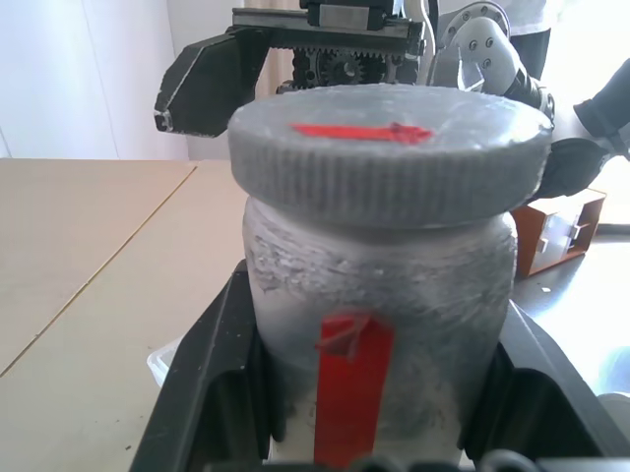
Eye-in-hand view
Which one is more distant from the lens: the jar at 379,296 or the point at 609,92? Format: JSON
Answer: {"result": "point at 609,92"}
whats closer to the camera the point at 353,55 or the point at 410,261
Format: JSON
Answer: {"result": "point at 410,261"}
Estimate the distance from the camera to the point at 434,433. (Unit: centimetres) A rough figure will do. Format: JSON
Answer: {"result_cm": 6}
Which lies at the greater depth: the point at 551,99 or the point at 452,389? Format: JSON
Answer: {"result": "point at 551,99"}
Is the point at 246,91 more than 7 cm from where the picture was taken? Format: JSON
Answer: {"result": true}
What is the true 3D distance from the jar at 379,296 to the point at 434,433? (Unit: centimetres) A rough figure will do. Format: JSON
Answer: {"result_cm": 3}
